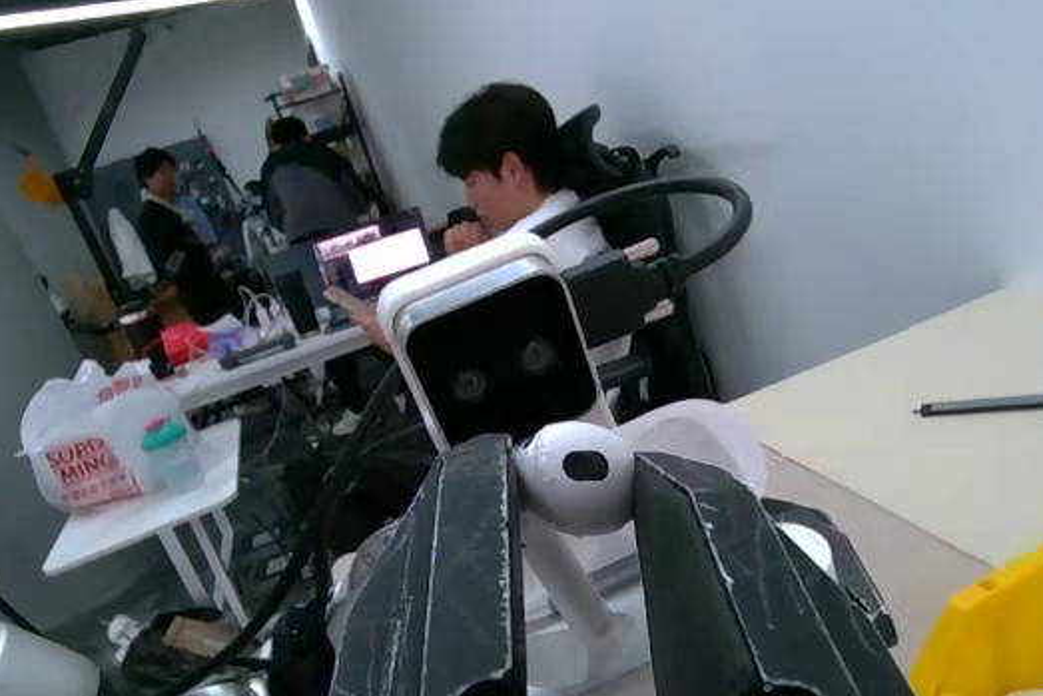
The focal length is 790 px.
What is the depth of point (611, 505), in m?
0.099
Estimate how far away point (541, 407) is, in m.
0.190
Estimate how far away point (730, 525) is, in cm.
7.3
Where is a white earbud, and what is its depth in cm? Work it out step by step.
Pixel: (577, 465)
Edge pixels: (574, 421), (574, 533)
Span in the image = 533 - 421 = 112 px
Real span ≈ 1.5 cm
Depth = focal length · real span / span in the image = 790 · 1.5 / 112 = 10.6 cm
